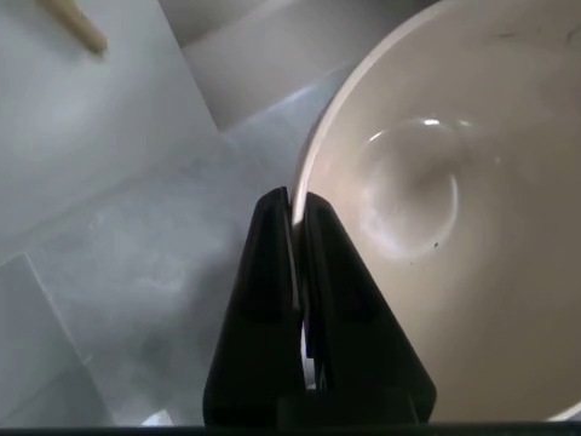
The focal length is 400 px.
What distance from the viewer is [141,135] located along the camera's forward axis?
0.386 meters

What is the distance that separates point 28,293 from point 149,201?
245mm

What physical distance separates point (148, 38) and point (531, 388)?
26.3 cm

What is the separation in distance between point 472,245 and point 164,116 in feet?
1.002

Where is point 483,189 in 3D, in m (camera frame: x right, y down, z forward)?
(0.077, -0.011, 0.163)

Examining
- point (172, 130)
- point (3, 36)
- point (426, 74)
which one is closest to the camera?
point (426, 74)

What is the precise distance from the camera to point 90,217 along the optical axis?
2.183 feet

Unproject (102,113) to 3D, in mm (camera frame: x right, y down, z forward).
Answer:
(-148, -82, 301)

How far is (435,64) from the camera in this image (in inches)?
5.18

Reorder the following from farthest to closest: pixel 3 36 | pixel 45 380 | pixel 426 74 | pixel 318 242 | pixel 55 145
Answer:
pixel 45 380, pixel 55 145, pixel 3 36, pixel 426 74, pixel 318 242

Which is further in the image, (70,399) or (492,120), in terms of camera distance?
(70,399)

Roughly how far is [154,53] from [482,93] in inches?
8.27

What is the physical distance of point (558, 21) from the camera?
4.75 inches

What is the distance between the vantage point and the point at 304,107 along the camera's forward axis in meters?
0.713

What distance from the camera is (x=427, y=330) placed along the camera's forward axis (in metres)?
0.154

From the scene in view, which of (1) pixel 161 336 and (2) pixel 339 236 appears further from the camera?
(1) pixel 161 336

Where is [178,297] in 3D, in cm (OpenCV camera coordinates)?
(-20.3, 14.4, 70.3)

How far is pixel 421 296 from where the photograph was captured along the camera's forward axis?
0.159 m

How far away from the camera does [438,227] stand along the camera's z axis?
165 mm

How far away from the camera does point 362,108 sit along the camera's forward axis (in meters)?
0.130

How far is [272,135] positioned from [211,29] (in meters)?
0.386

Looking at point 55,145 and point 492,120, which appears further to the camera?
point 55,145

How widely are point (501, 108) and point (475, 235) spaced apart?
5.0 centimetres
